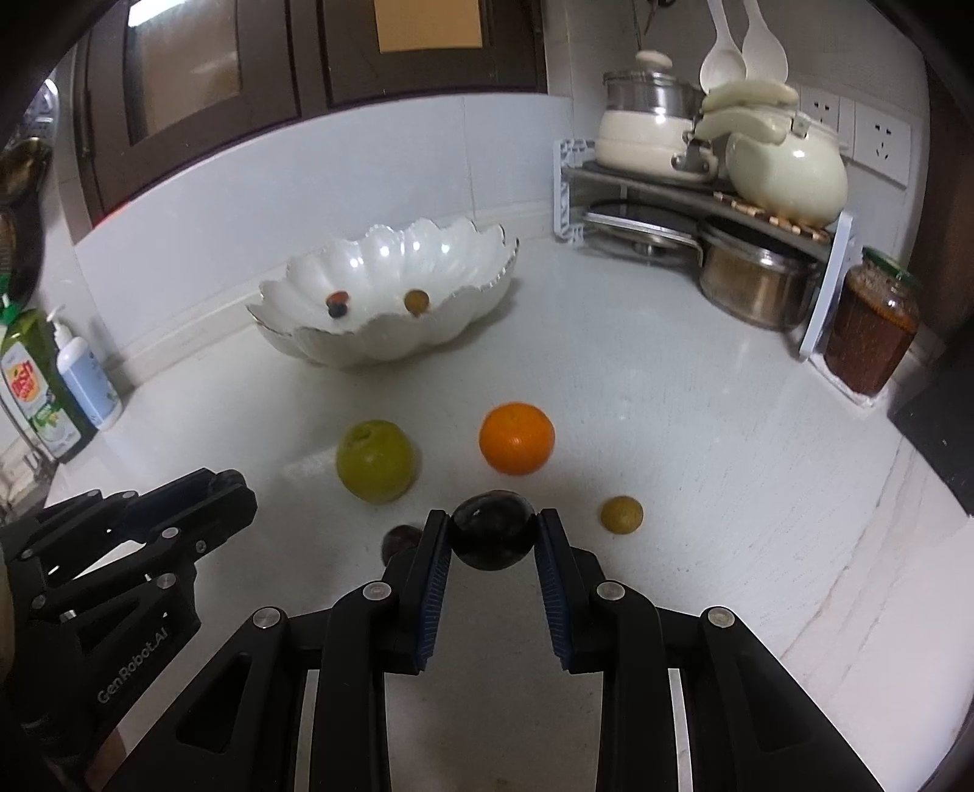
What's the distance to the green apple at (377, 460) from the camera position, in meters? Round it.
0.20 meters
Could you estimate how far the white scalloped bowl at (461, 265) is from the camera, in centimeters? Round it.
42 centimeters
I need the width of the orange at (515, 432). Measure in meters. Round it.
0.04 meters
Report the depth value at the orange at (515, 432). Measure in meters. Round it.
0.21 meters
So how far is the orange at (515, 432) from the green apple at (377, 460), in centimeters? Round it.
8 centimeters
